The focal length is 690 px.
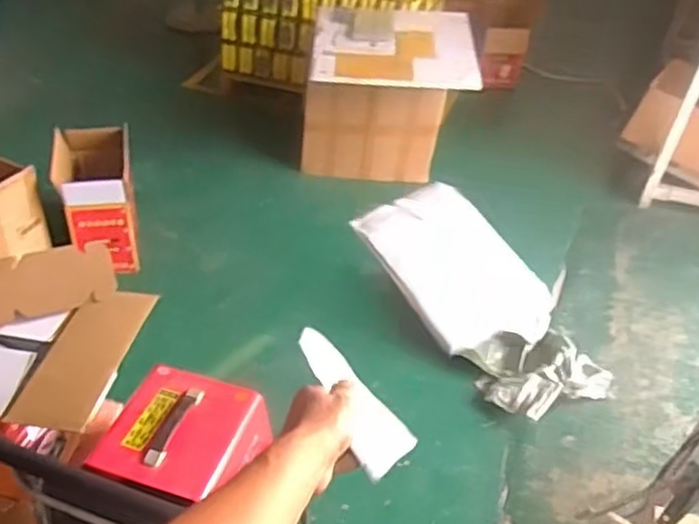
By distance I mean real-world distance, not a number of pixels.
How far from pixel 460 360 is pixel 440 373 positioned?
7.8 cm

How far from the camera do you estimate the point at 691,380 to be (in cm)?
215.9

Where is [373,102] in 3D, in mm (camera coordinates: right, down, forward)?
(75, -586, 2803)

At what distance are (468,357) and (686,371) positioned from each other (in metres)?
0.646

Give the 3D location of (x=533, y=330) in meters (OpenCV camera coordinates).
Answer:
(0.554, 0.223, 2.190)

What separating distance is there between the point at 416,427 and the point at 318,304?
1.878ft

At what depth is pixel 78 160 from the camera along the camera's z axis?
2.529 m

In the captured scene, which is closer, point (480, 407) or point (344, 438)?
point (344, 438)

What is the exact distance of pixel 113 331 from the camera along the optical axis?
1362mm

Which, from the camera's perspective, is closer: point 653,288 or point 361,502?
point 361,502

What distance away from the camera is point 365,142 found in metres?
2.936

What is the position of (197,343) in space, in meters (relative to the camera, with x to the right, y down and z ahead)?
(-0.492, 0.263, 2.169)

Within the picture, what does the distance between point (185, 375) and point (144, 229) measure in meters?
1.624

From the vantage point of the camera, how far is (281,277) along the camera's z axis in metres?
2.468

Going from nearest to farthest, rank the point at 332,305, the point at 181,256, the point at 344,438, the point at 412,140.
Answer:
the point at 344,438
the point at 332,305
the point at 181,256
the point at 412,140

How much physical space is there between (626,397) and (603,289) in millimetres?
546

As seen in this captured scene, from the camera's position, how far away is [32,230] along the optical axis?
88.44 inches

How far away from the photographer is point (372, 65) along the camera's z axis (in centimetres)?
269.7

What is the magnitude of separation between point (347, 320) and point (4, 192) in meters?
1.164

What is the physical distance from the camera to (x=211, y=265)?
256.5 centimetres

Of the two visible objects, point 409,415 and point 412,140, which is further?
point 412,140

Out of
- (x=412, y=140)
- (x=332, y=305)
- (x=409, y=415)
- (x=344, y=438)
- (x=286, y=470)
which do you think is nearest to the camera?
(x=286, y=470)

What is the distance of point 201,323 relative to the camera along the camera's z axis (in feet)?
7.381
